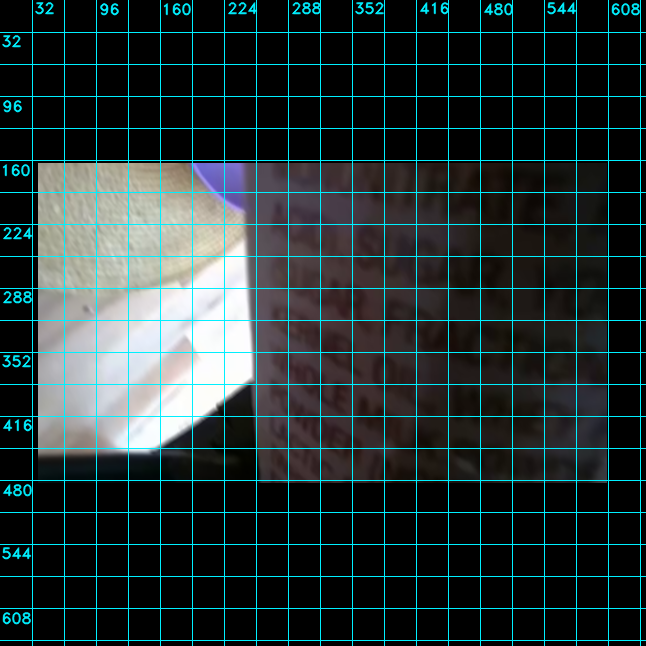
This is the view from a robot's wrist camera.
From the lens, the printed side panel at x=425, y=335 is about 4.9 cm away.
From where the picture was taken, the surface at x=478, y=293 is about 4.6 cm away.
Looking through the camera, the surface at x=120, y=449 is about 34.0 cm away.
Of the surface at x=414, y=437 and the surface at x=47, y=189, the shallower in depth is the surface at x=414, y=437.
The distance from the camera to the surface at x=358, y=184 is 4.8 cm.
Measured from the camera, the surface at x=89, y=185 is 23.6 cm away.
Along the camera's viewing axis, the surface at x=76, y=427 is 29.4 cm out.
